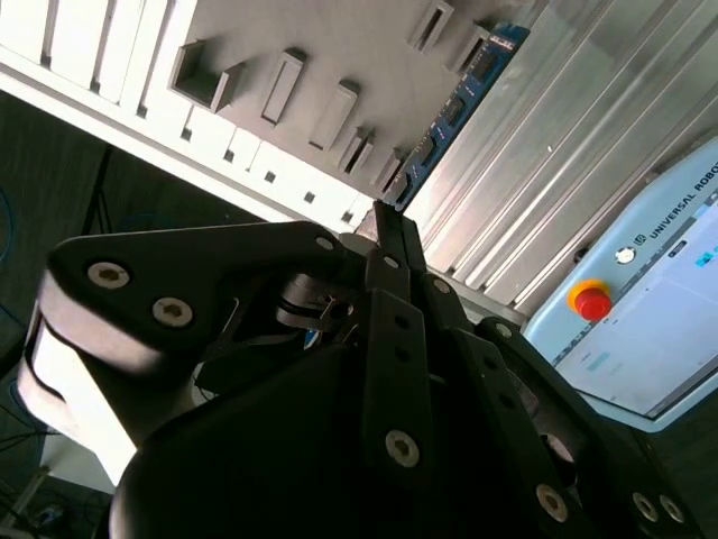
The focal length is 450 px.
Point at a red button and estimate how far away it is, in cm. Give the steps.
Pixel: (591, 302)
Edges: (580, 292), (604, 316)
Apparent size = sqrt((604 - 580)**2 + (316 - 292)**2) = 34 px
Real size ~ 2.9 cm
Distance from the camera = focal length * real size / apparent size = 450 * 2.9 / 34 = 38.4 cm
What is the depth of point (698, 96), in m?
0.35
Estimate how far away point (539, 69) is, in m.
0.34
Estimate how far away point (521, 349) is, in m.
0.12
